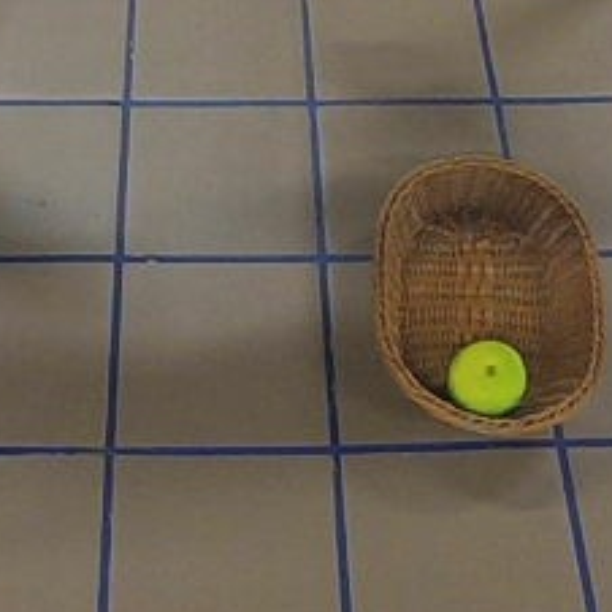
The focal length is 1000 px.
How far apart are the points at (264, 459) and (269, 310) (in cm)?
18.2
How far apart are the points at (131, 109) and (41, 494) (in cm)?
52.5
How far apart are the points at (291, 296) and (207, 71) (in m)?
0.362
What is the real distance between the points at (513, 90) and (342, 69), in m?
0.224
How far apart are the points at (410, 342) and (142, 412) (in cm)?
30.5
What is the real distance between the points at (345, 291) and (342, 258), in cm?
4.5
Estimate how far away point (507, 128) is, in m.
1.276
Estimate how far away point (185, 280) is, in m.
1.170
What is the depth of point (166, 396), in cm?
109.6
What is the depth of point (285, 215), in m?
1.216
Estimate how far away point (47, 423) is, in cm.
108.1
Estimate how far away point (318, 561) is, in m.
1.005
